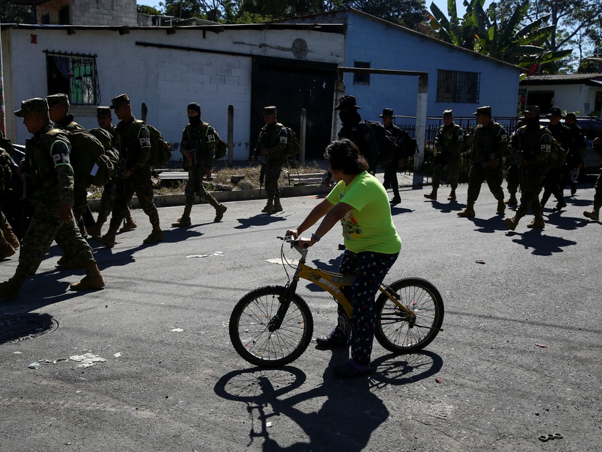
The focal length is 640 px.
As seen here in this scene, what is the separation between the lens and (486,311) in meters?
5.95

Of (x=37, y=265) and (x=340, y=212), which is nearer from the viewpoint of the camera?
(x=340, y=212)

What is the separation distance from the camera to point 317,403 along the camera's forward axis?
160 inches

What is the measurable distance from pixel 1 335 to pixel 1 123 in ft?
23.6

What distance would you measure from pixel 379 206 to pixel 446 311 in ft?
6.44

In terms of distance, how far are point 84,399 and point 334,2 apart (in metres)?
42.2

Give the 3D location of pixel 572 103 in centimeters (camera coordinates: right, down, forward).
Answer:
(1471, -660, 3447)

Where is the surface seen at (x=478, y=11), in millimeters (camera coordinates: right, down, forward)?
(8023, -9688, 28788)

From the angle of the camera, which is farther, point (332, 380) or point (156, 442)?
point (332, 380)

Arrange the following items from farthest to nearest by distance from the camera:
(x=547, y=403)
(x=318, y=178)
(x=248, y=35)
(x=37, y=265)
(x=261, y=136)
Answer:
(x=248, y=35) > (x=318, y=178) > (x=261, y=136) > (x=37, y=265) > (x=547, y=403)

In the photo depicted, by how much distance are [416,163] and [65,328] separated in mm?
13915

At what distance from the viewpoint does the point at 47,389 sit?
4.10 meters

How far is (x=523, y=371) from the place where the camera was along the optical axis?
4.62m

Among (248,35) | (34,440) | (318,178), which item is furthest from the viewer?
(248,35)

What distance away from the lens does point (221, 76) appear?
18.8 m

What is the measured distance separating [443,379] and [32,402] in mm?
2723

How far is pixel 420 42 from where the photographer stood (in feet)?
77.4

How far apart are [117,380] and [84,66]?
14090mm

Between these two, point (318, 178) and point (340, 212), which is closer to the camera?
point (340, 212)

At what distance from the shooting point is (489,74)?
84.3 feet

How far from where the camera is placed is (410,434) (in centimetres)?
368

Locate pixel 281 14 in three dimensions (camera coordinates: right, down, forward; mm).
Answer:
(-1176, -12993, 39193)

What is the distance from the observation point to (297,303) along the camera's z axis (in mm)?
4561
